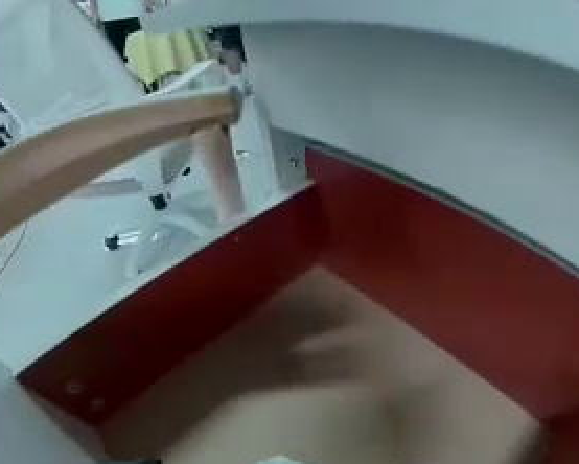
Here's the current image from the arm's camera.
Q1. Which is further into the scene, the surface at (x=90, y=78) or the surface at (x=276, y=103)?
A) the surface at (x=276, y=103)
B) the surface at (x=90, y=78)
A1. B)

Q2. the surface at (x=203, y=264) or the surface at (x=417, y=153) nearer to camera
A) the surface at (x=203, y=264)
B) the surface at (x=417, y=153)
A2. B)

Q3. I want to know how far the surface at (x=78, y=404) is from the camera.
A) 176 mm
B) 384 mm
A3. A)

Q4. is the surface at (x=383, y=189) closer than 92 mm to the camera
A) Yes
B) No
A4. B)

